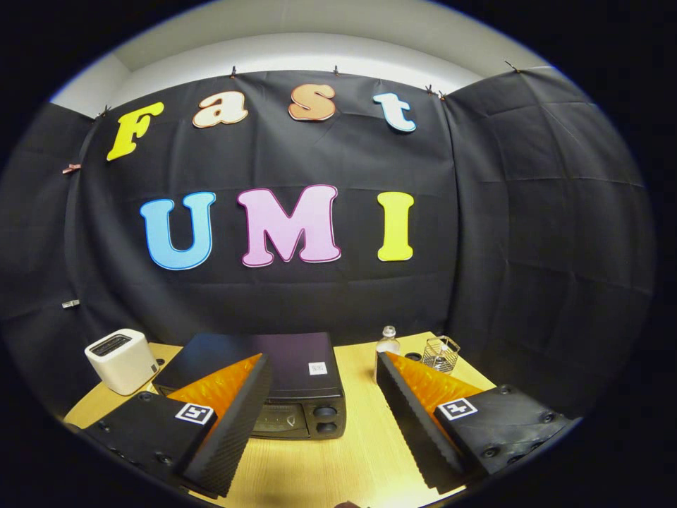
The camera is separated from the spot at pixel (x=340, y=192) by 87.0 cm.
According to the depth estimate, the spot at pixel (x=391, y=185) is 92.3 cm from the camera.
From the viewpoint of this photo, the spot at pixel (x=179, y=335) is 71.0 cm away.
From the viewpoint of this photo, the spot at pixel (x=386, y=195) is 91.8 cm away.
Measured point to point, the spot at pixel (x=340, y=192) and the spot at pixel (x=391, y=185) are 22.9 cm apart.
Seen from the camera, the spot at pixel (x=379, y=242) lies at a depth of 91.8 cm.
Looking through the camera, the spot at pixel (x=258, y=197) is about 79.0 cm away.
